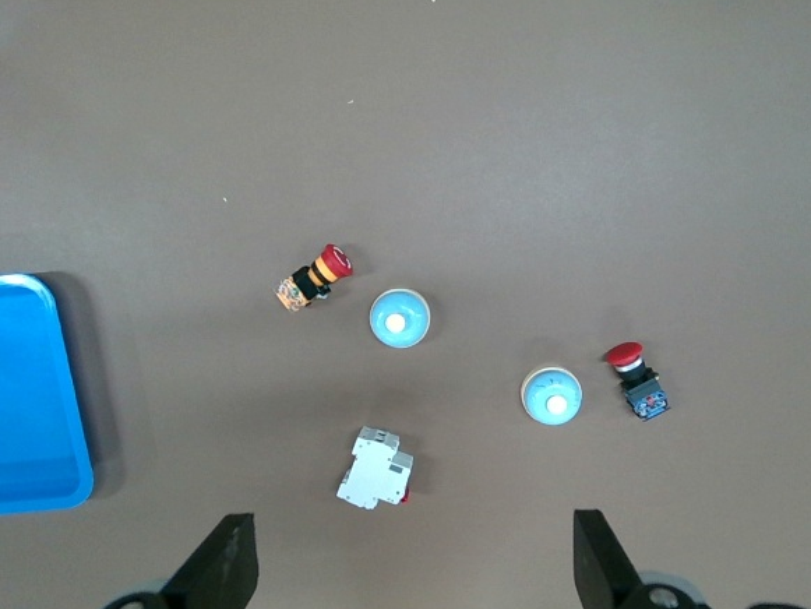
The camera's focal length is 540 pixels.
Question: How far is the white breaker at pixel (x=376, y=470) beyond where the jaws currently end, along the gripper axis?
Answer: 0.399 m from the fingertips.

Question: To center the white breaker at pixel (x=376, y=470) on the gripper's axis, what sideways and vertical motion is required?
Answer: Move the gripper 0.064 m left and 0.142 m down.

